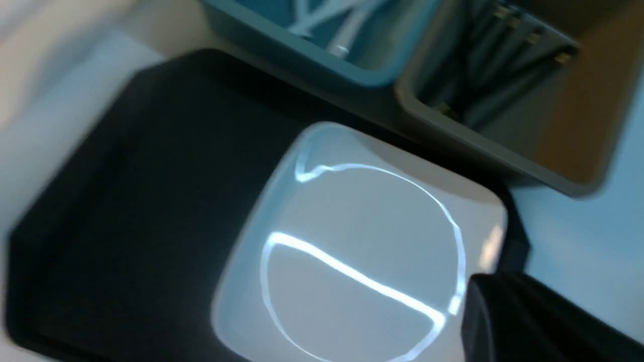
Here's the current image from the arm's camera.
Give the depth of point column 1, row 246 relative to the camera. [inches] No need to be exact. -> 15
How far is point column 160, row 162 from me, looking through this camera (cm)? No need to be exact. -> 42
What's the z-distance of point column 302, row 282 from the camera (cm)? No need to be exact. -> 42
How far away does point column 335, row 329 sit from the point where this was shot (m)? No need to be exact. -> 0.41
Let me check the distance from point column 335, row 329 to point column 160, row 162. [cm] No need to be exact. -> 22
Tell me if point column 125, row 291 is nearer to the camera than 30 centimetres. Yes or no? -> no
